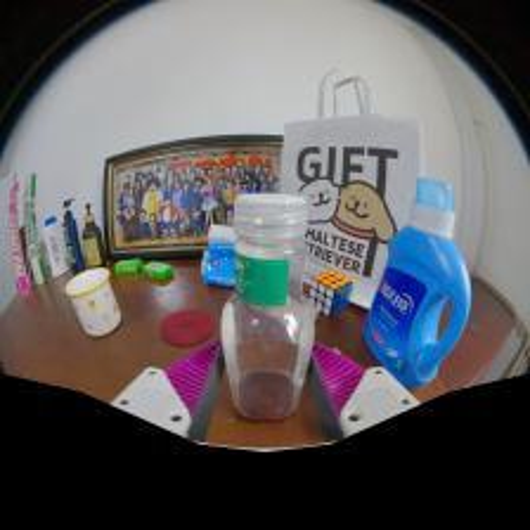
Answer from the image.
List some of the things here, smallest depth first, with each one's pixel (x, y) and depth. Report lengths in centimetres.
blue detergent bottle: [424, 266], 16.2 cm
red round coaster: [183, 330], 29.1 cm
white gift bag: [358, 178], 29.4 cm
rubik's cube: [330, 292], 31.6 cm
blue tissue pack: [218, 268], 41.1 cm
green small box: [157, 270], 43.6 cm
green small box: [124, 266], 45.7 cm
framed group photo: [164, 199], 51.5 cm

